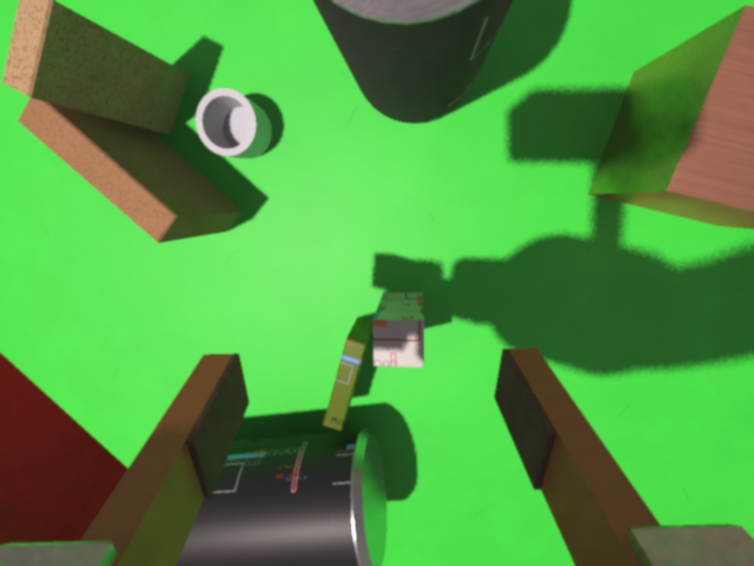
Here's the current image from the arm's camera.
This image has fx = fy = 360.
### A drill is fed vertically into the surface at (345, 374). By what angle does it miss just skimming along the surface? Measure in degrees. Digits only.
89

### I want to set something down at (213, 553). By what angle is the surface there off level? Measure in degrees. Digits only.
10

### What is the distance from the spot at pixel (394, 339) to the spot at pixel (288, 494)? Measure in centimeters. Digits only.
9.9

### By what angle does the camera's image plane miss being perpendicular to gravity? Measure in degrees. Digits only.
14

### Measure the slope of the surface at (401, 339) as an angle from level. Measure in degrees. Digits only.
0

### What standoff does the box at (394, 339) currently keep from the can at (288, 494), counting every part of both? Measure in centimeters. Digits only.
5.4

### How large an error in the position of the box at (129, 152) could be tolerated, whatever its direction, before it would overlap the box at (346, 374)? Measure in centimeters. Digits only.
9.4

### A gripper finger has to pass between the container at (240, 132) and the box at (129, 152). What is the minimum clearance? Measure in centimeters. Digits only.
2.2

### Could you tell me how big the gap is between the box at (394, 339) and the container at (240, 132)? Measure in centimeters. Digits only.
10.6

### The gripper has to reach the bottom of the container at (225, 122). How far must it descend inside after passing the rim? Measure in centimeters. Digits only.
1.9

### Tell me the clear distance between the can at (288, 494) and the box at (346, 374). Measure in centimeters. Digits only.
0.6

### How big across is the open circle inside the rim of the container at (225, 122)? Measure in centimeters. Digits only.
2.5

